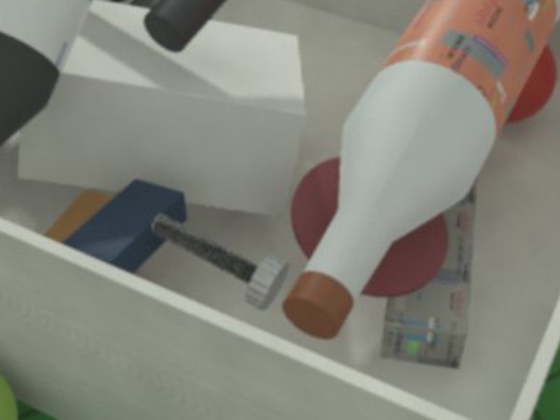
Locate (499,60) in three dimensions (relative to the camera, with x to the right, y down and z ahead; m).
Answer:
(0.120, -0.082, 0.502)

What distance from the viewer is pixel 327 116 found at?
2.172 ft

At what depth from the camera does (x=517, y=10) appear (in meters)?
0.523

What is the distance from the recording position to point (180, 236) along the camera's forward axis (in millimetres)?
493

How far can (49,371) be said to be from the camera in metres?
0.462

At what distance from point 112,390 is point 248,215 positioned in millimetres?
191

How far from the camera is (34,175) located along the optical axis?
1.761 feet

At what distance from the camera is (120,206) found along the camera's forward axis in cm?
51.2

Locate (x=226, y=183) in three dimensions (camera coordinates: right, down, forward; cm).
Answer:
(-3.2, -1.6, 54.2)

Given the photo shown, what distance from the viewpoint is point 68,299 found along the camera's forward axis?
0.391m

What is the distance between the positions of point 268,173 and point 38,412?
187 mm

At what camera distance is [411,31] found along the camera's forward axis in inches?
20.58
